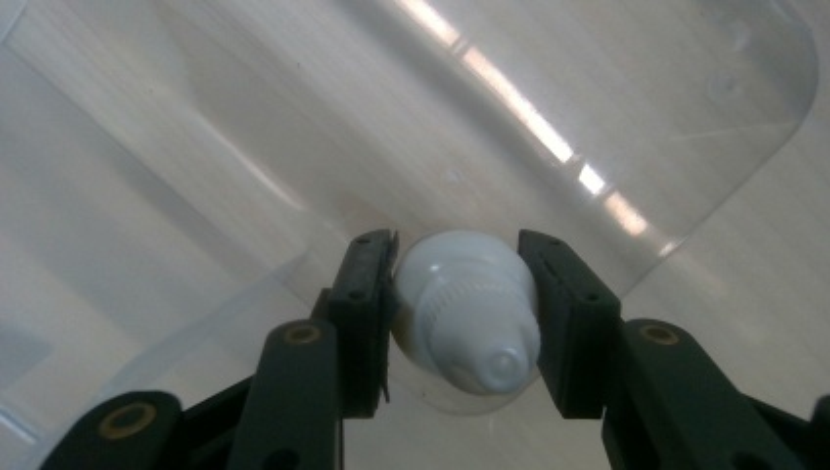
Exceeds 2 inches in width: the small white bottle? Yes or no?
Answer: no
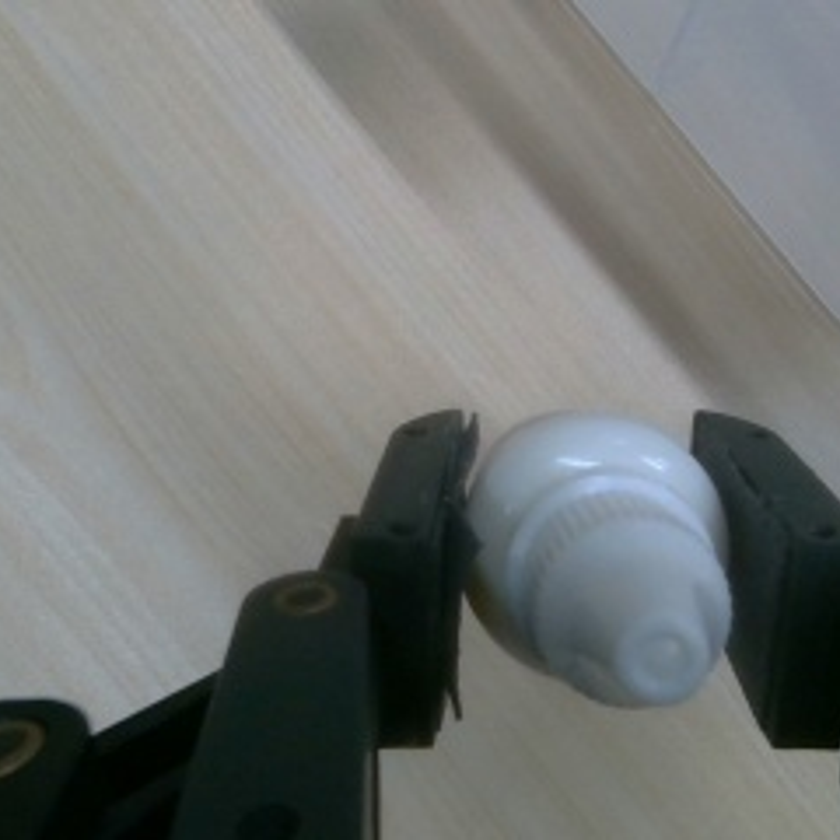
Exceeds 0.63 inches in width: the small bottle? Yes or no?
Answer: yes
